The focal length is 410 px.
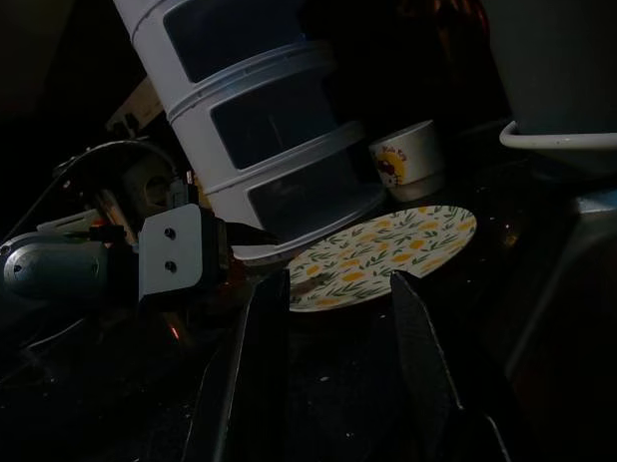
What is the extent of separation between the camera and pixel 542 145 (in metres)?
0.298

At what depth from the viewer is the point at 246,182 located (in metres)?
0.451

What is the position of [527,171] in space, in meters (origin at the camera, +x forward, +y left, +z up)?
(0.395, -0.215, 0.059)

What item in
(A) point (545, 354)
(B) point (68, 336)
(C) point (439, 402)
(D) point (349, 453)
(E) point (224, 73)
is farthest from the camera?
(B) point (68, 336)

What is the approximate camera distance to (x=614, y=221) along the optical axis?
0.292 meters

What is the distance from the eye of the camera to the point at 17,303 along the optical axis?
9.81 inches

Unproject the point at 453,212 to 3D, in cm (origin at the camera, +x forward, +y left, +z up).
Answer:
(34.5, -12.4, 1.6)

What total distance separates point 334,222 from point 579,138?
0.248m

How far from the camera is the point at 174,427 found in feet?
0.708

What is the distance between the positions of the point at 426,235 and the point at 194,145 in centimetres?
29.0

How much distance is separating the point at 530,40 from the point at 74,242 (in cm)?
35.6

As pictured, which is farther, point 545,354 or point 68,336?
point 68,336

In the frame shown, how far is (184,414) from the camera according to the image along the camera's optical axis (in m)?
0.221

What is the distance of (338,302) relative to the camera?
27.5 cm

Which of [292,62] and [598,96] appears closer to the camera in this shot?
[598,96]

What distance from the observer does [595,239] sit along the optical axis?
11.02 inches

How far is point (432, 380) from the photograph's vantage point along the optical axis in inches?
2.93

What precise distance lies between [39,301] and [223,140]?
25.1cm

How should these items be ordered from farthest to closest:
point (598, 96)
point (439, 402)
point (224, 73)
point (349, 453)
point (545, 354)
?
1. point (224, 73)
2. point (598, 96)
3. point (545, 354)
4. point (349, 453)
5. point (439, 402)

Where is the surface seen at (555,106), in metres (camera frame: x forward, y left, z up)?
(0.303, -0.186, 0.094)

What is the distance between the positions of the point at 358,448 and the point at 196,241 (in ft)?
0.431

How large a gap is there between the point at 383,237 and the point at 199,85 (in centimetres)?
25.6

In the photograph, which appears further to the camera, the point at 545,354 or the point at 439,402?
the point at 545,354
